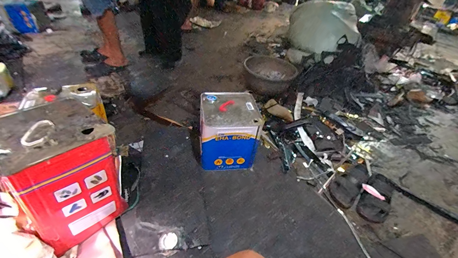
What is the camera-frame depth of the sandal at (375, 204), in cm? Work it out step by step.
Edges: (385, 177), (367, 220)
Physical span parallel to the image plane ≈ 20.5 cm
Apparent span = √((385 - 367)² + (220 - 177)²) = 47 px
Focal length ≈ 220 px
Depth = focal length · physical span / apparent span = 220 · 20.5 / 47 = 96.0 cm
